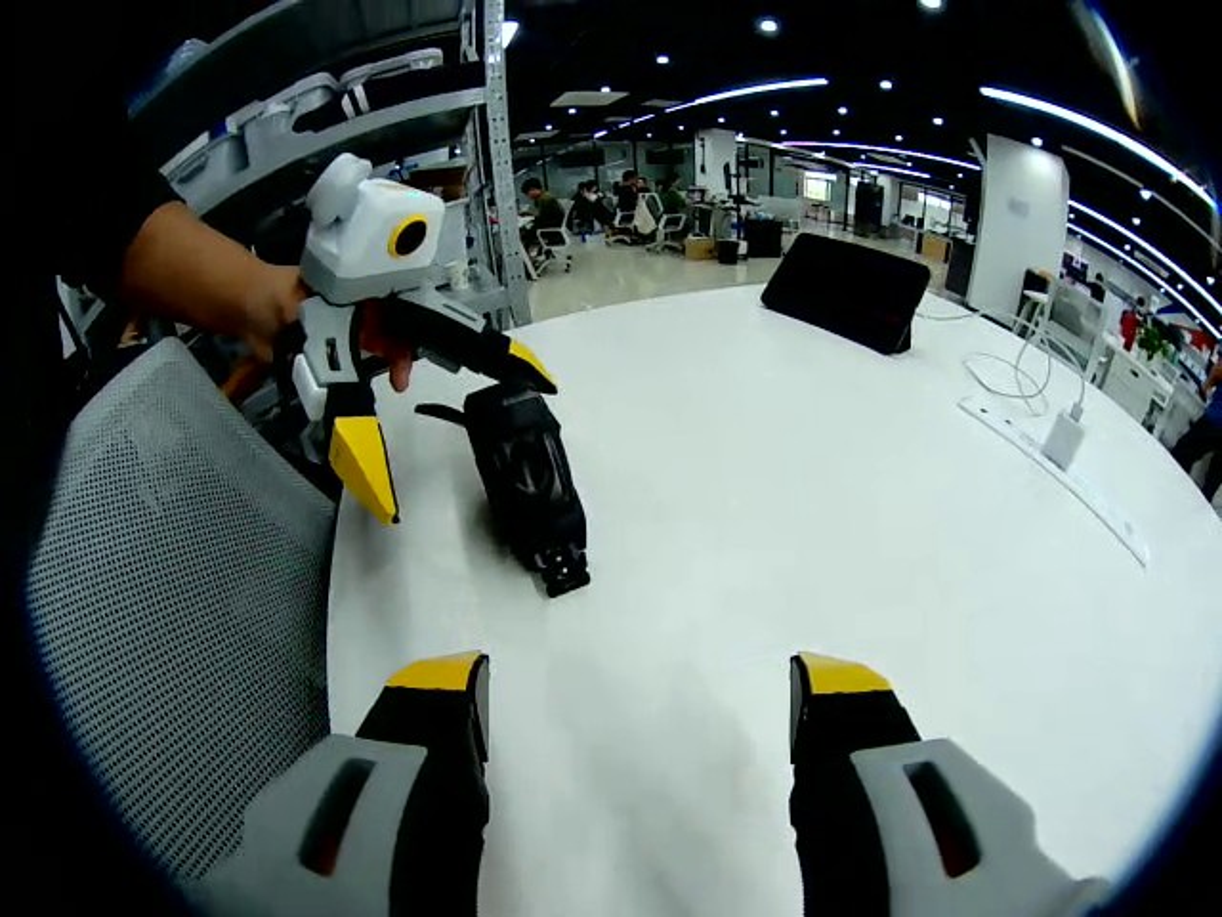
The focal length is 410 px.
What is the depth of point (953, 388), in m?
0.356
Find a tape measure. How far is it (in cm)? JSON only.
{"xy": [520, 470], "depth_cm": 19.0}
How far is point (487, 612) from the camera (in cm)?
19.6
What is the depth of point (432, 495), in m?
0.270
